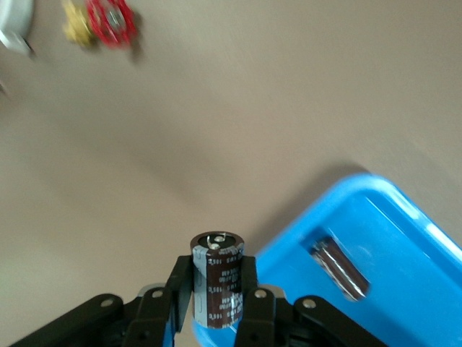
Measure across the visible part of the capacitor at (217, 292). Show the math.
Real size ≈ 5.1 cm
Opposite edges: (217, 231), (217, 328)
Apparent size = 328 − 231 = 97 px
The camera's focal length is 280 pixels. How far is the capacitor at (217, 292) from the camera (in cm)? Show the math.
Depth = focal length × real size / apparent size = 280 × 5.1 / 97 = 14.7 cm
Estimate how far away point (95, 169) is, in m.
0.33
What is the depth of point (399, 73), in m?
0.26
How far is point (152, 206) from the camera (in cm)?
32.6
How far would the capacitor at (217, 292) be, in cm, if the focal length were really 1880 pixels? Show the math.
Depth = focal length × real size / apparent size = 1880 × 5.1 / 97 = 98.8 cm
